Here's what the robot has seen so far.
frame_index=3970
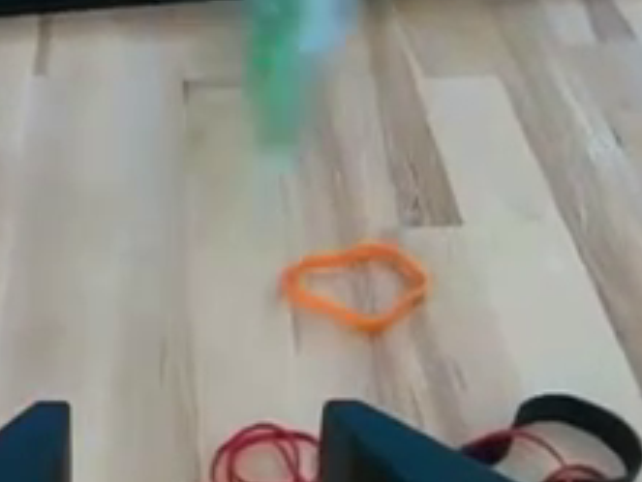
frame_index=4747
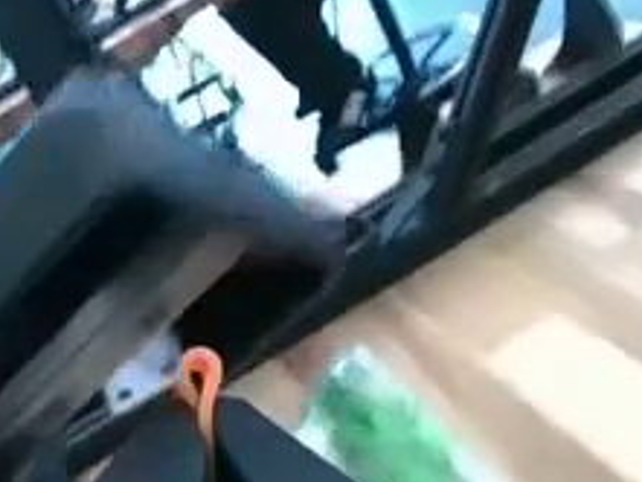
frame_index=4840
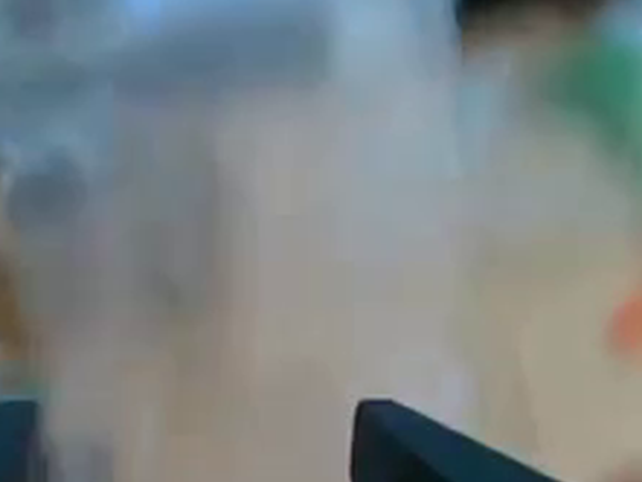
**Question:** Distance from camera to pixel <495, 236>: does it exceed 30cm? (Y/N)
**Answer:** Y

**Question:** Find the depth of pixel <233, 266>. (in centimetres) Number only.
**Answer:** 42.9

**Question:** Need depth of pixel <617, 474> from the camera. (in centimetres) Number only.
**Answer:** 29.6

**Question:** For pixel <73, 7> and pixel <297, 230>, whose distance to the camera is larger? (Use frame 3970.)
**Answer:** pixel <73, 7>

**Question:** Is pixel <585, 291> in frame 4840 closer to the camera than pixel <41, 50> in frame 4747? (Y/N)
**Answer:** Y

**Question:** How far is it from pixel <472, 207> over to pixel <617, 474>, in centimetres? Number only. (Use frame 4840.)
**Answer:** 15.2

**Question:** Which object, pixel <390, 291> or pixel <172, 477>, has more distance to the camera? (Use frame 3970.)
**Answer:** pixel <390, 291>

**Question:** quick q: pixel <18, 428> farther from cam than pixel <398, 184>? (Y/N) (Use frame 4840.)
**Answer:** N

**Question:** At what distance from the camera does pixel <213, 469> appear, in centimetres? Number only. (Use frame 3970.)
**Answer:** 36.1

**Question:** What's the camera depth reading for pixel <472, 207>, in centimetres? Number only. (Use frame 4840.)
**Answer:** 42.2

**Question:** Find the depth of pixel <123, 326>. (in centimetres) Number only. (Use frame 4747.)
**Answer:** 11.8

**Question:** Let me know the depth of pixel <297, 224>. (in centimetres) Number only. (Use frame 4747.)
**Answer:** 12.4

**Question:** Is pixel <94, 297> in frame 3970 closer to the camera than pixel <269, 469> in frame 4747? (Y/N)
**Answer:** N

